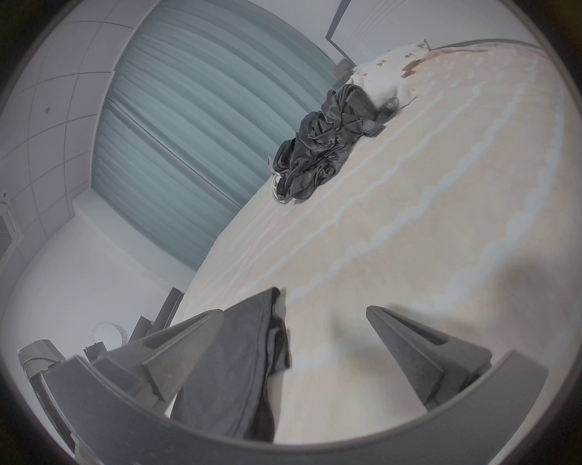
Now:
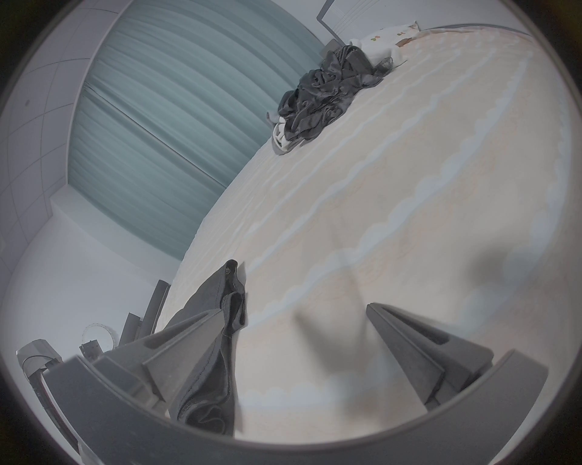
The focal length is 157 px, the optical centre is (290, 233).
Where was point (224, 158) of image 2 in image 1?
[239, 179]
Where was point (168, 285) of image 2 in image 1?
[181, 293]
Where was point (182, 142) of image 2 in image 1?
[200, 162]
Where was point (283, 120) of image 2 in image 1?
[278, 174]
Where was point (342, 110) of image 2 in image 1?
[335, 169]
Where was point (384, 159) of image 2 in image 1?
[337, 286]
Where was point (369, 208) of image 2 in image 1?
[304, 340]
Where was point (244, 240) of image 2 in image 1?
[234, 300]
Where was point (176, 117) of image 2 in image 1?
[195, 138]
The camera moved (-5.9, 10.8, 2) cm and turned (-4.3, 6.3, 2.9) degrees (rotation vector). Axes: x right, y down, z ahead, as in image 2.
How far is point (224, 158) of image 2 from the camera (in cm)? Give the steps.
In image 1: (239, 179)
Lens distortion: too large to triangulate
Depth ≈ 143.7 cm
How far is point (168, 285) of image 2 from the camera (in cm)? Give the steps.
In image 1: (181, 293)
Lens distortion: too large to triangulate
Depth ≈ 193.1 cm
